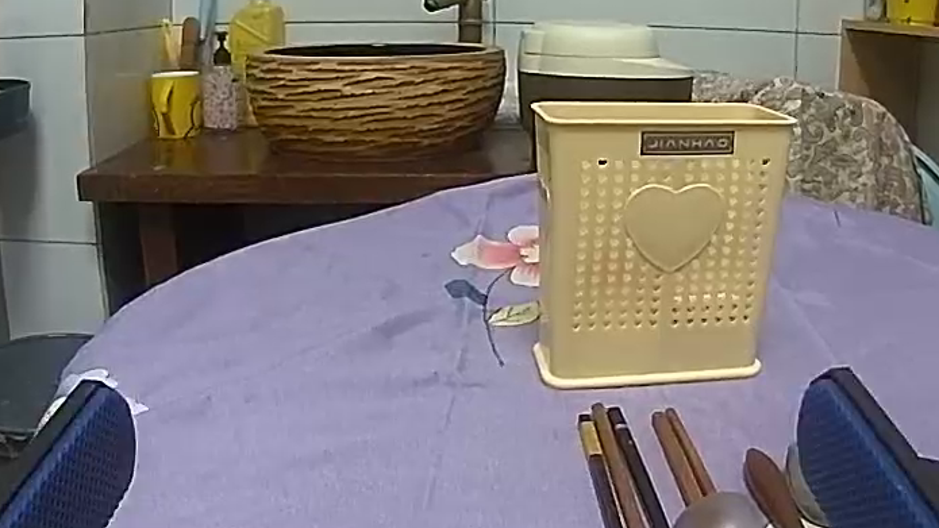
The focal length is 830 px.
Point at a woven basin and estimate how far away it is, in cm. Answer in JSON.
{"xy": [316, 96], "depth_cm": 106.6}
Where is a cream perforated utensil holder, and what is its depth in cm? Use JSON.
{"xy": [654, 199], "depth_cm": 43.3}
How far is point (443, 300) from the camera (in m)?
0.58
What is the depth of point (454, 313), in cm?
55.4
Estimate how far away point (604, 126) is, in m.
0.42
